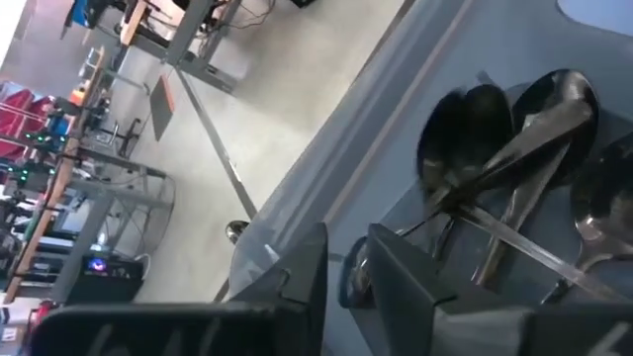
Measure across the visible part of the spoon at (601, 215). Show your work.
Real size ≈ 4.8 cm
Opposite edges: (601, 152), (601, 261)
Size in pixels = 261 - 152 = 109 px
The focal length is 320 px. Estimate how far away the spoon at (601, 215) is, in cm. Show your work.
Distance from the camera = focal length × real size / size in pixels = 320 × 4.8 / 109 = 14.1 cm
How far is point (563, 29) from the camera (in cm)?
17.1
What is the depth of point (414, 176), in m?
0.202
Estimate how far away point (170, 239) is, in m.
2.602
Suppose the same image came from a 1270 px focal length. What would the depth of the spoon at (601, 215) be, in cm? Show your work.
Distance from the camera = focal length × real size / size in pixels = 1270 × 4.8 / 109 = 55.9 cm
